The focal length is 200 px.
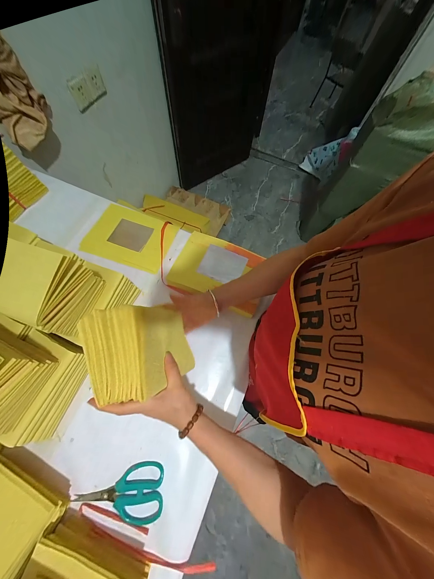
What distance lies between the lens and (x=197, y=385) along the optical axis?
0.428 metres

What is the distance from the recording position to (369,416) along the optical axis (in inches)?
5.83

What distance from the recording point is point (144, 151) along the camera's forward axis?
145.3 cm

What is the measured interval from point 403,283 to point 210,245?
0.407 metres

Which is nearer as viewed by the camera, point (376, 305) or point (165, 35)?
point (376, 305)

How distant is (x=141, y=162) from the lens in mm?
1514

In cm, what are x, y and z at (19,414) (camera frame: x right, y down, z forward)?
(-31.9, 20.2, 32.1)

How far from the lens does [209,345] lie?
461mm

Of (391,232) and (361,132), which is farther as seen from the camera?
(361,132)

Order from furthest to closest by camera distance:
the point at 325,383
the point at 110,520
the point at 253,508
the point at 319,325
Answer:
1. the point at 110,520
2. the point at 253,508
3. the point at 319,325
4. the point at 325,383

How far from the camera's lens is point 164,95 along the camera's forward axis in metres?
1.286

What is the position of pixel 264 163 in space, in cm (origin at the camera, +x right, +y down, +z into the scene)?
(48.3, -129.1, 203.8)

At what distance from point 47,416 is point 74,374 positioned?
8.1 centimetres

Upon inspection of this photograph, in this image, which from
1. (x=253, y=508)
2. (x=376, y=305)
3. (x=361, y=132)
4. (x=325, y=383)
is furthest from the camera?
(x=361, y=132)

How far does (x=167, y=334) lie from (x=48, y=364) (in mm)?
204

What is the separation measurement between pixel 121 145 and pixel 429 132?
61.26 inches

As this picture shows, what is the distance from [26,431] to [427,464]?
20.55 inches

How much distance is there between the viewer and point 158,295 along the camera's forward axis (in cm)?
52.1

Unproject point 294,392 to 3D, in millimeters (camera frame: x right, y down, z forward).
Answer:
(79, 105, 202)

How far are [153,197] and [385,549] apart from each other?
1.577 m

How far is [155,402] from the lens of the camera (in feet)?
0.896

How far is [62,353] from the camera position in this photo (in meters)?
0.367

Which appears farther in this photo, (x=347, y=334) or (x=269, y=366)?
(x=269, y=366)
